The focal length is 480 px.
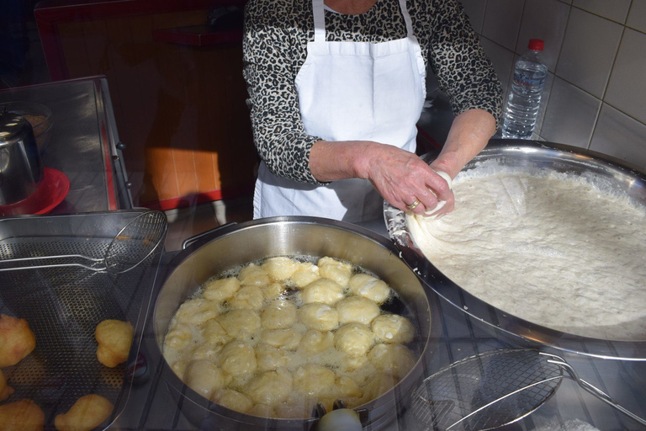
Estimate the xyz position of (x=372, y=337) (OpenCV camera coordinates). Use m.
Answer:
(0.10, 0.24, 0.93)

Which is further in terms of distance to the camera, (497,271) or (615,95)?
(615,95)

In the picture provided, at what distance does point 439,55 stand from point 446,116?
617mm

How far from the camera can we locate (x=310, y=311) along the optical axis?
983mm

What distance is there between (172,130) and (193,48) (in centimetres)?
52

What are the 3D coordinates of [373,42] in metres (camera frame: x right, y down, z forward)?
(0.15, -0.50, 1.38)

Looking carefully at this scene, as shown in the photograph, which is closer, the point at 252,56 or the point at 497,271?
the point at 497,271

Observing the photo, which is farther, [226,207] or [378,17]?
[226,207]

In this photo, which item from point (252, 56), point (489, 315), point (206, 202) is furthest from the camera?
point (206, 202)

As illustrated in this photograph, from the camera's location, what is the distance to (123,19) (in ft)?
8.50

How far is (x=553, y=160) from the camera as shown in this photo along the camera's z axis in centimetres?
135

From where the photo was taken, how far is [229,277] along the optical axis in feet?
3.53

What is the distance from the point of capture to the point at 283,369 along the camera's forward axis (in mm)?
854

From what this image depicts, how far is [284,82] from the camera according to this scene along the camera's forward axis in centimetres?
128

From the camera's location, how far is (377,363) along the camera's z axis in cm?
87

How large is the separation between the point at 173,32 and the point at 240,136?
2.41 ft

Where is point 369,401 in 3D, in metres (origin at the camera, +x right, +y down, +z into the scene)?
(0.07, 0.29, 0.74)

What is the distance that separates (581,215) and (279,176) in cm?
79

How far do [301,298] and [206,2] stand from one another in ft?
7.20

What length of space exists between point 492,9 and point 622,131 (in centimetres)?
83

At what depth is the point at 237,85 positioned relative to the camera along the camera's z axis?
289 cm

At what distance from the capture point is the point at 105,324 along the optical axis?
2.62 feet

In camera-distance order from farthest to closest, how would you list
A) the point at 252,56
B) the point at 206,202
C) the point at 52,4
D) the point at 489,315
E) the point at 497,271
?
the point at 206,202 → the point at 52,4 → the point at 252,56 → the point at 497,271 → the point at 489,315
